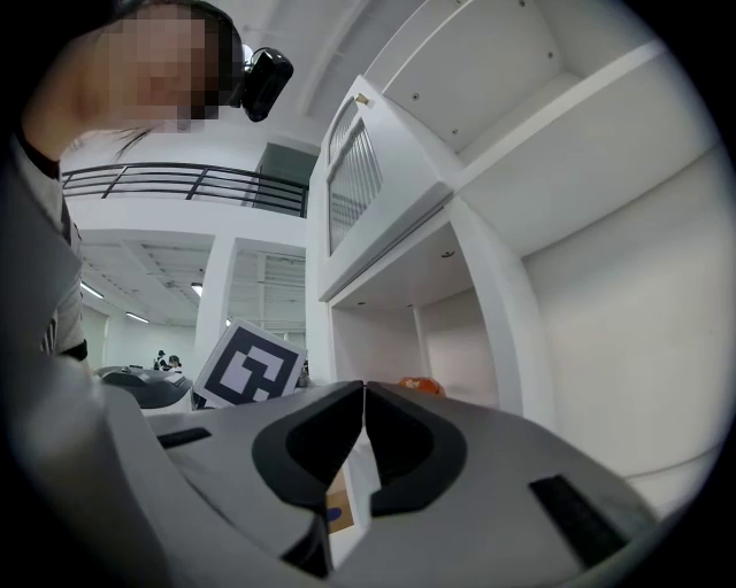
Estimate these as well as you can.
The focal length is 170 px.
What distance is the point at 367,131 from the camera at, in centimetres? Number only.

21.4

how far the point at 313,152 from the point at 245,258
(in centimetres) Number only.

242.8

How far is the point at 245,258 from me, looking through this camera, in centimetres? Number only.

200.2

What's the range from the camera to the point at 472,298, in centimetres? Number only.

29.6

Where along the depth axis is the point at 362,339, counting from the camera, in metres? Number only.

0.321

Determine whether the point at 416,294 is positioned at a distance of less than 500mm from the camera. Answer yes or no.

Yes.

